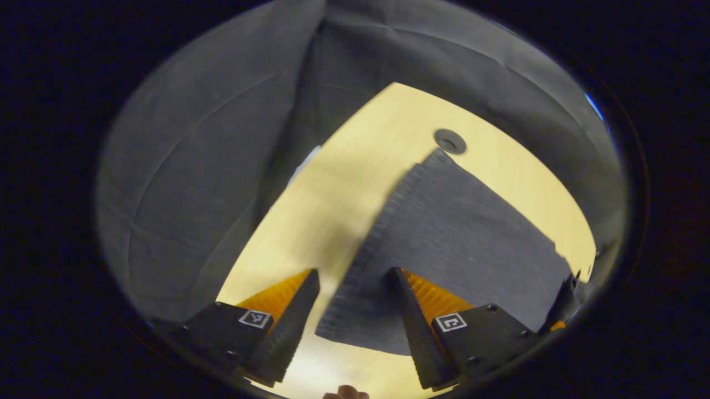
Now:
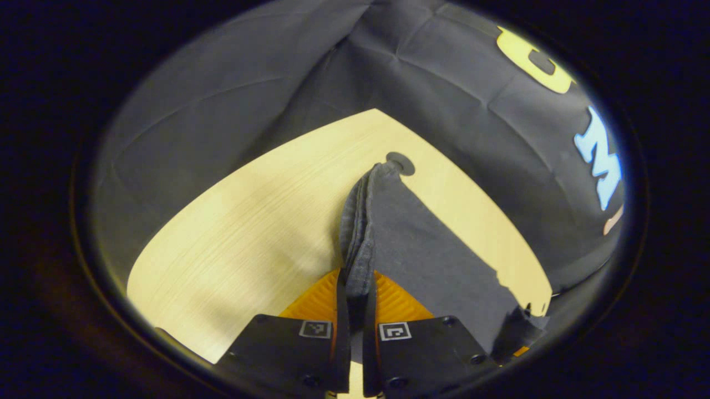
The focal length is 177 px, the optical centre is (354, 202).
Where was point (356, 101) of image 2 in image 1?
[367, 79]
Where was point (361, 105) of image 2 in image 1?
[375, 82]
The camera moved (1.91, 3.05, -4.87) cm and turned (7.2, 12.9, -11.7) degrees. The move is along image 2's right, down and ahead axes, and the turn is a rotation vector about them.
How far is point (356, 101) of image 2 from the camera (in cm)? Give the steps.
Match in image 1: (367, 79)
Lens distortion: too large to triangulate
Depth ~ 66.8 cm
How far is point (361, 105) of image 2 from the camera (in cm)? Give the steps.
Match in image 1: (375, 82)
Lens distortion: too large to triangulate
Depth ~ 67.1 cm
